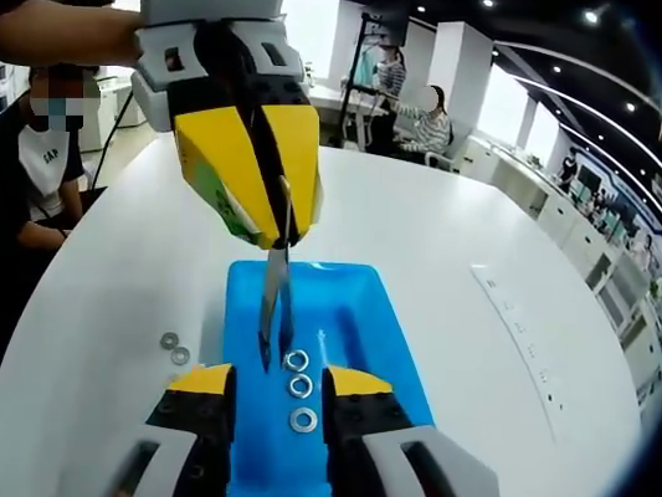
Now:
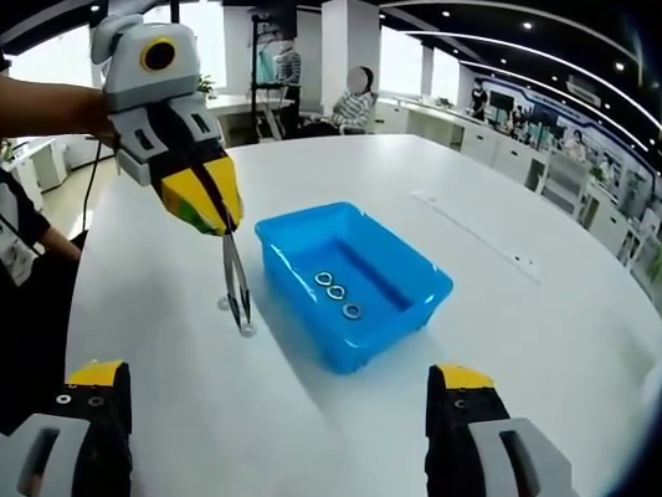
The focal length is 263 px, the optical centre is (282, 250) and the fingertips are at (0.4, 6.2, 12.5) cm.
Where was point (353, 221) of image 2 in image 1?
[368, 294]
